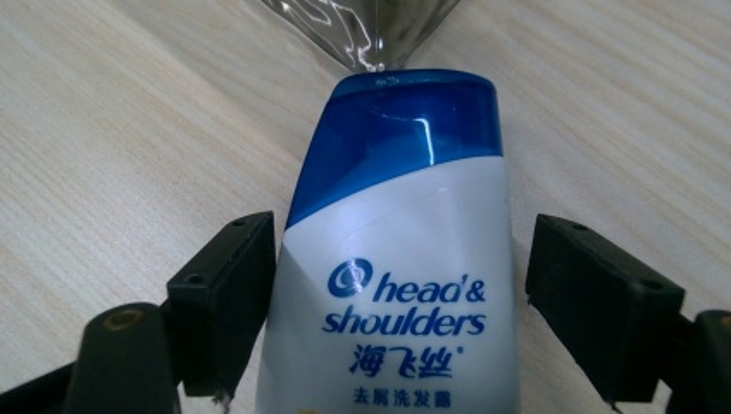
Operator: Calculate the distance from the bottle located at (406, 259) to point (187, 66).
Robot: roughly 100 mm
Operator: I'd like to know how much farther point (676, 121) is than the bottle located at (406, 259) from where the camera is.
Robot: roughly 40 mm
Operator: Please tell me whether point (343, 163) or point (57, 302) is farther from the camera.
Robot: point (57, 302)
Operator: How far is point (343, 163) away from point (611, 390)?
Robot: roughly 67 mm
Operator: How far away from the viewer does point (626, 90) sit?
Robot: roughly 118 mm
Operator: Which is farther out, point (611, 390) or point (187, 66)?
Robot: point (187, 66)
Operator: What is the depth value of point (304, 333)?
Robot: roughly 79 mm
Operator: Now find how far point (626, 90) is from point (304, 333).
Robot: roughly 121 mm
